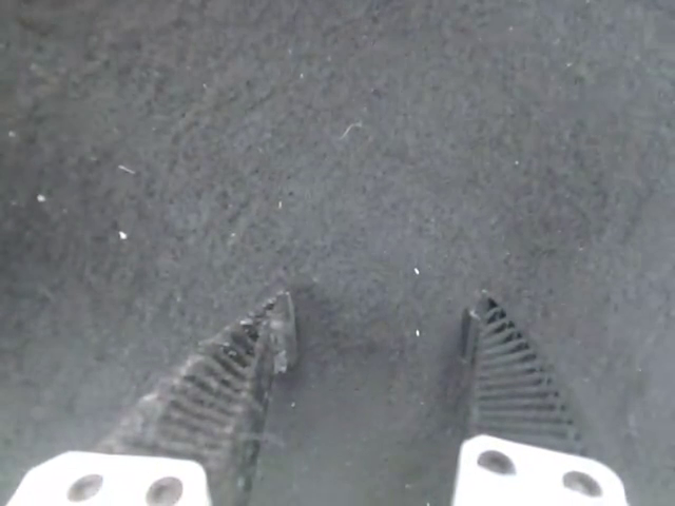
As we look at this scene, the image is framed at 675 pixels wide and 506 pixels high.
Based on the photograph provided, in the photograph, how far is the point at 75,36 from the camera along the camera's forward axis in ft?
0.36

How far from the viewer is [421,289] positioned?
5.35 inches

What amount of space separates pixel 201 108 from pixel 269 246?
0.124 ft

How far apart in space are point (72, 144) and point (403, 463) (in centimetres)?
12.4

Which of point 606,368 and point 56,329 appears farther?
point 606,368

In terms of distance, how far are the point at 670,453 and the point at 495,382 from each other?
0.379 feet

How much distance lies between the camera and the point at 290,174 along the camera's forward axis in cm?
12.3

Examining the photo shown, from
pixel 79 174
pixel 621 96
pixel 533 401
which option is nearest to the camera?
pixel 533 401

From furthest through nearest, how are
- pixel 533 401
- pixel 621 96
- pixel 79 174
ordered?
pixel 621 96, pixel 79 174, pixel 533 401

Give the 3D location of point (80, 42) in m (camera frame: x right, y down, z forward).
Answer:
(-0.057, -0.046, 0.109)

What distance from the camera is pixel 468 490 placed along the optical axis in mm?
70

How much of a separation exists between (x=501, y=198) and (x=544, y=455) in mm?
79

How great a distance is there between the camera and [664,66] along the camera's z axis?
0.463 ft

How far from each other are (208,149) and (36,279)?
5.1cm

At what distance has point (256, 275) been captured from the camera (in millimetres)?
125

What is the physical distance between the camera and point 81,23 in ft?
0.36

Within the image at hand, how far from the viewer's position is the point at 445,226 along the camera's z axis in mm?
135

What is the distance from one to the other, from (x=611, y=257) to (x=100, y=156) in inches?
5.75

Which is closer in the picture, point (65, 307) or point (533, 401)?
point (533, 401)

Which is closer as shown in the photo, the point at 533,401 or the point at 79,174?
the point at 533,401

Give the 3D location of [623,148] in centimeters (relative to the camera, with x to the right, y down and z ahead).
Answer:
(8.7, -2.9, 14.3)

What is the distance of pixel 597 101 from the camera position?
13.9cm

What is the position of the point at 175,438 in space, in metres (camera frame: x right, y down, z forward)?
(-0.027, 0.033, 0.082)
